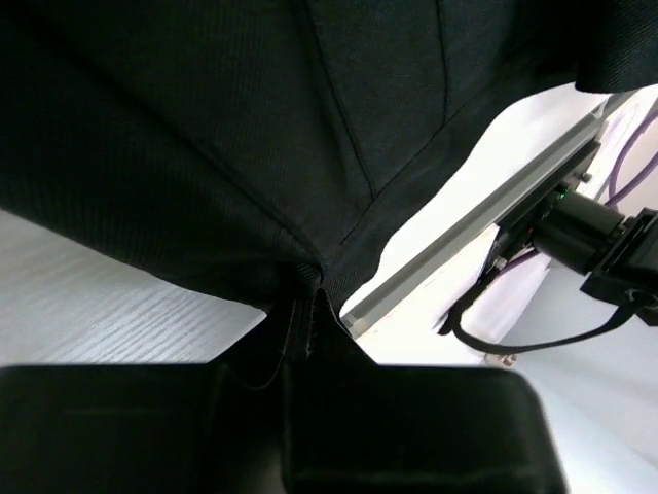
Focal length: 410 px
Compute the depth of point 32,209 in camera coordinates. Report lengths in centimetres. Close to 7.6 centimetres.
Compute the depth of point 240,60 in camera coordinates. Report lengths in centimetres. Close to 8.8 centimetres.
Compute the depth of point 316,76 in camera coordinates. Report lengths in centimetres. Close to 10.9 centimetres.
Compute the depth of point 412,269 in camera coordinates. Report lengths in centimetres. Close to 24.5 centimetres.
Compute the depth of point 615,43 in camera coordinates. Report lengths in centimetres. Close to 16.8 centimetres.
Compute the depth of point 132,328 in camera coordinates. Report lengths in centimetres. Close to 11.0 centimetres.
